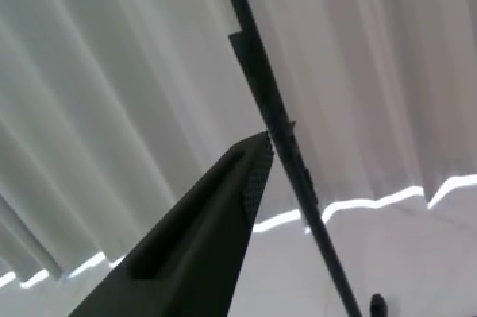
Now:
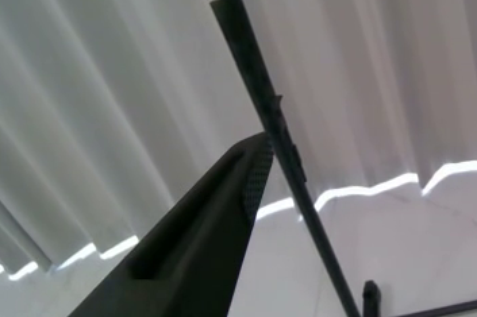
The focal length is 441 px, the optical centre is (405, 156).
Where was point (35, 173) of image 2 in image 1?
[48, 183]
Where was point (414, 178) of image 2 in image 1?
[419, 191]
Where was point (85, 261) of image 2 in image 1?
[95, 269]
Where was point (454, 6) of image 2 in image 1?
[461, 23]
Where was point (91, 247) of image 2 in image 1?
[100, 256]
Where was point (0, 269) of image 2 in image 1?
[12, 276]
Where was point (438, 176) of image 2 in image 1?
[443, 189]
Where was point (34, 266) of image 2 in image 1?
[45, 274]
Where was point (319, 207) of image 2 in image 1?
[326, 218]
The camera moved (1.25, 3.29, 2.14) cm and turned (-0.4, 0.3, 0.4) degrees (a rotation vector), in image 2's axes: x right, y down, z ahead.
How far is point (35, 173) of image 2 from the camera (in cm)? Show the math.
In image 1: (48, 183)
Lens distortion: too large to triangulate
Depth ≈ 141.5 cm
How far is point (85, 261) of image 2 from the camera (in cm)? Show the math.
In image 1: (95, 269)
Lens distortion: small
Without the rotation = (95, 269) rotated by (0.4, -0.3, -0.4) degrees = (93, 268)
Disparity in x = 93 − 85 = 8 px, too small to triangulate
Depth ≈ 151.4 cm
